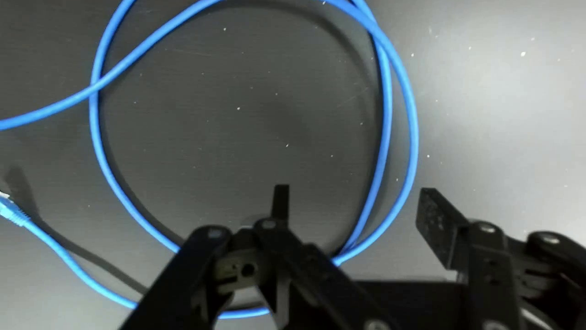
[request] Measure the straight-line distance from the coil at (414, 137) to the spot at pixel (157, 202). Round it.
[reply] 21 cm
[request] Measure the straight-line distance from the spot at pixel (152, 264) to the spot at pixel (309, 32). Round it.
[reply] 23 cm
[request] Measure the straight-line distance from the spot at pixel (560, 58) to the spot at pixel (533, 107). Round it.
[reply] 3 cm
